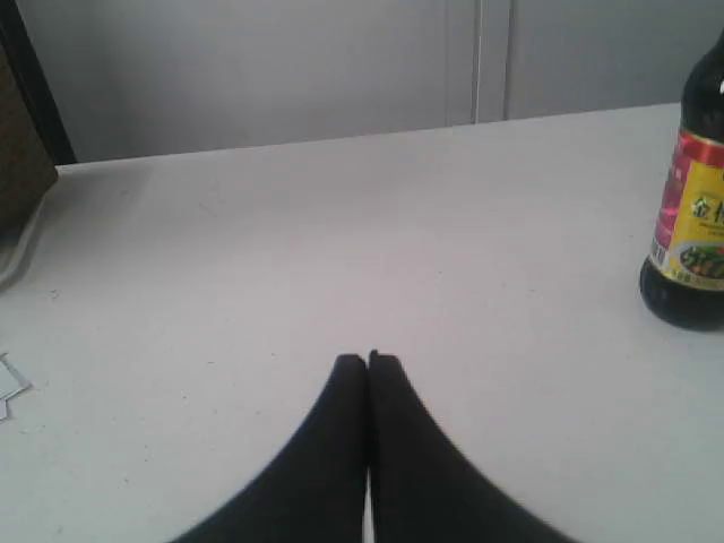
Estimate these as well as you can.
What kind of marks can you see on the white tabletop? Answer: small dark specks and scuffs
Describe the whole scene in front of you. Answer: A white, slightly marked tabletop fills most of the view, with a plain grey surface behind it. A dark bottle with a red and yellow label stands at the right edge, and part of a brown object and some small pale pieces show at the left. The dark gripper fingers point in from the bottom, over an empty area of the table.
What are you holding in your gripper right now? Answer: nothing
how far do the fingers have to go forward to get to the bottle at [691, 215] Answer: Approximately 0.217m
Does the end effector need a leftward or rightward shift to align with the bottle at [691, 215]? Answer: Right
